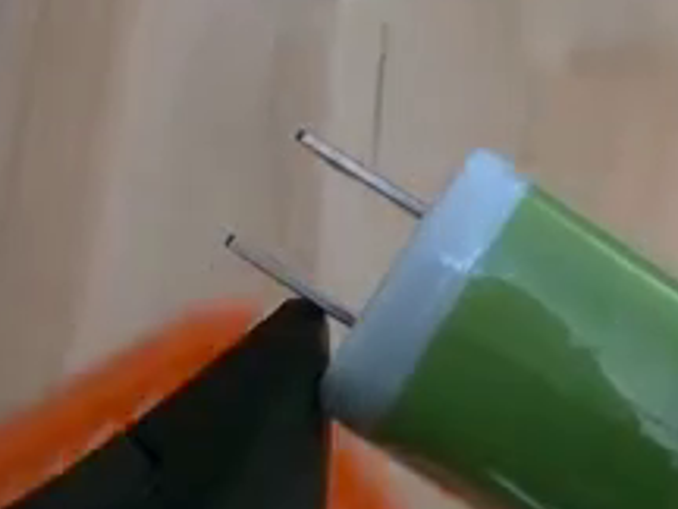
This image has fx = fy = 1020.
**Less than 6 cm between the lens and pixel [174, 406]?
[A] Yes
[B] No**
B

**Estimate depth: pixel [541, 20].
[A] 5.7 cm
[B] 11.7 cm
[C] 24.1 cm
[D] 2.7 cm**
C

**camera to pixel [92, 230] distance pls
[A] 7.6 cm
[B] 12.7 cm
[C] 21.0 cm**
C

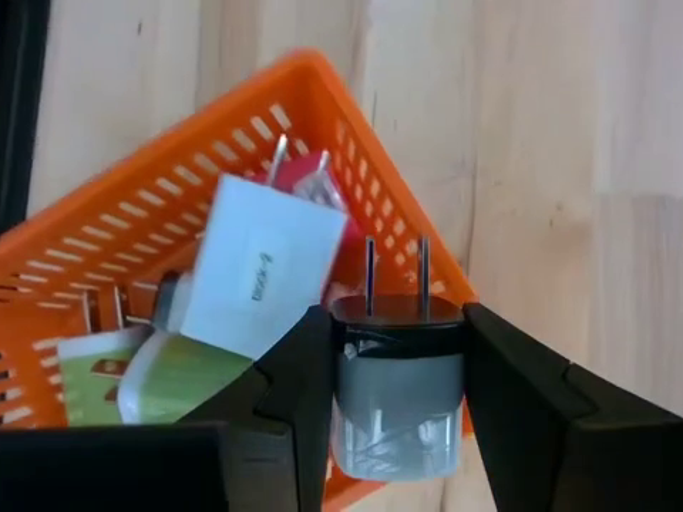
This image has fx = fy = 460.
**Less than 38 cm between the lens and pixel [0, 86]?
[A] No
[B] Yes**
B

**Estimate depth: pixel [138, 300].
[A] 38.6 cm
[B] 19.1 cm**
B

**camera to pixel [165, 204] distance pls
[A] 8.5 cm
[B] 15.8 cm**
B

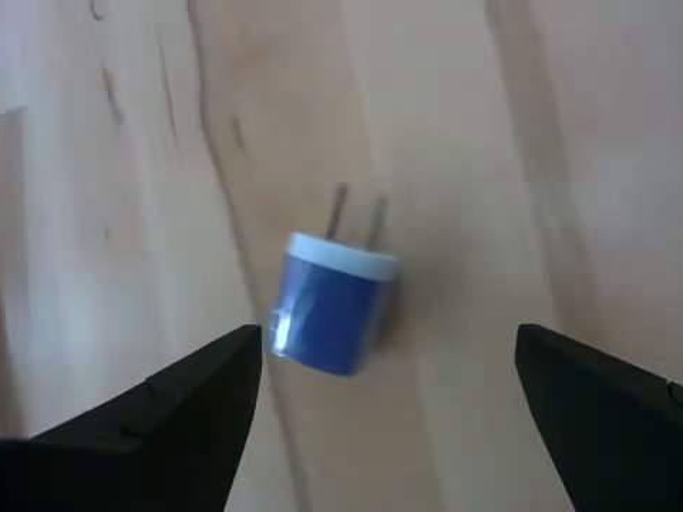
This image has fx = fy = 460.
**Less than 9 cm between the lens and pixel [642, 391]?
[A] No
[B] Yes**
B

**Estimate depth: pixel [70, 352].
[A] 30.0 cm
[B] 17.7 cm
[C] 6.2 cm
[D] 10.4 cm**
B

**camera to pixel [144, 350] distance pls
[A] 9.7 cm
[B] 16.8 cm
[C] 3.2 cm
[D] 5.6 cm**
B

